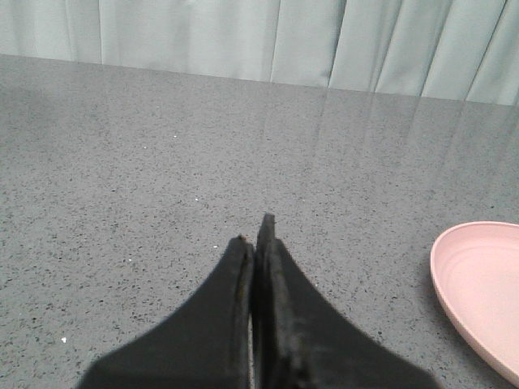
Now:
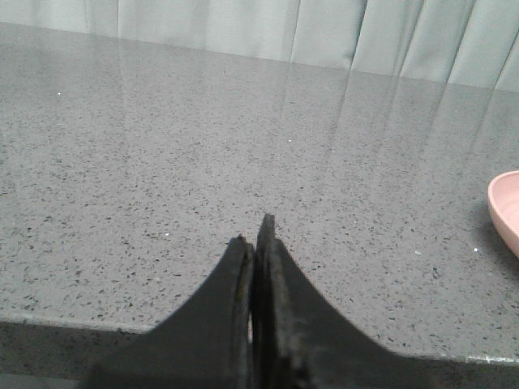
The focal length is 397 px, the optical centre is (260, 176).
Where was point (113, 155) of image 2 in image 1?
[103, 224]
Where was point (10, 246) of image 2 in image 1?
[21, 341]
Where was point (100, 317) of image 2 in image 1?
out of view
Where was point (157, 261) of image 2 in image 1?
hidden
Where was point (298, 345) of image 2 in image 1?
on the gripper
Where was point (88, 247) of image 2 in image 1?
[86, 336]
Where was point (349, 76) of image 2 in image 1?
[326, 94]
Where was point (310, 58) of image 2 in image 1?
[290, 77]
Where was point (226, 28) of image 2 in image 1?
[207, 52]
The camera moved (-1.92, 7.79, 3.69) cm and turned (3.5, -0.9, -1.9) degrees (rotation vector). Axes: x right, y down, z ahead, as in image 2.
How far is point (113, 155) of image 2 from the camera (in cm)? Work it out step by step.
Same point in image 1: (103, 224)
Lens distortion: small
With the camera's turn undone = (103, 224) rotated by (-3.5, 0.9, 1.9) degrees = (107, 243)
Shift in y = 243 - 155 = 88 px
Pixels from centre = 243 - 176 = 67 px
Depth = (focal length * move down - pixels from centre * move ahead) / shift = (397 * 7.79 - 67 * 3.69) / 88 = (3092.63 - 247.23) / 88 = 2845.4 / 88 = 32.3 cm
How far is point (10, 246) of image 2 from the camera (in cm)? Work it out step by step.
Same point in image 1: (21, 341)
Lens distortion: small
With the camera's turn undone = (21, 341) rotated by (-3.5, 0.9, 1.9) degrees = (17, 360)
Shift in y = 360 - 246 = 114 px
Pixels from centre = 360 - 176 = 184 px
Depth = (focal length * move down - pixels from centre * move ahead) / shift = (397 * 7.79 - 184 * 3.69) / 114 = (3092.63 - 678.96) / 114 = 2413.67 / 114 = 21.2 cm
